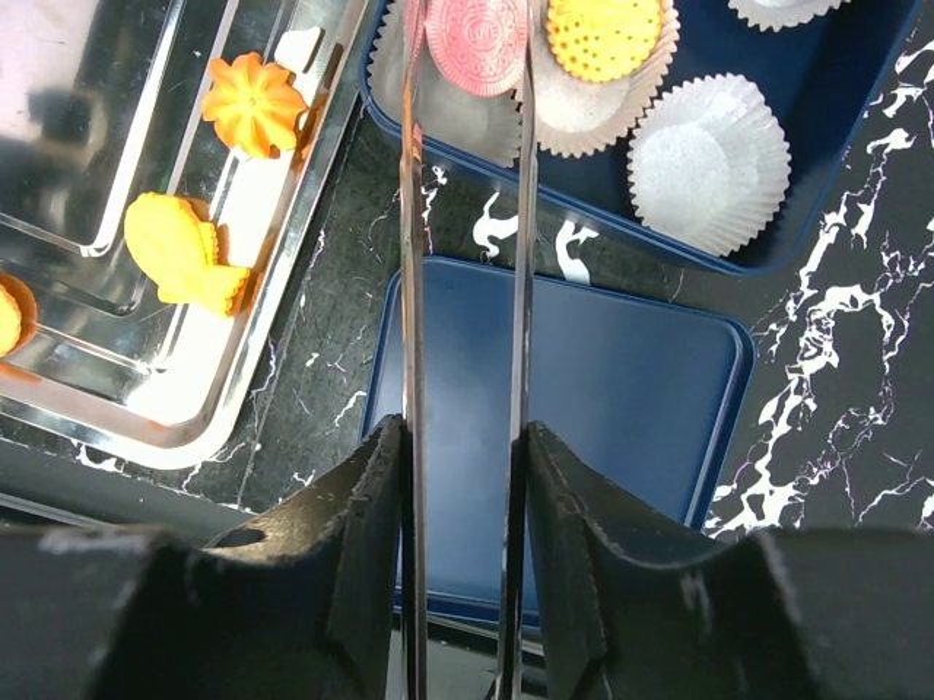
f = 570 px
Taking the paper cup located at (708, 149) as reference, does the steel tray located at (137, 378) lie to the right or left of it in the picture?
Left

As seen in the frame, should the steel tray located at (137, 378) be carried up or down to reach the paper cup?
Up

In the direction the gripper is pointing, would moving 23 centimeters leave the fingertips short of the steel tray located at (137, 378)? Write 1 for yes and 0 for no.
0

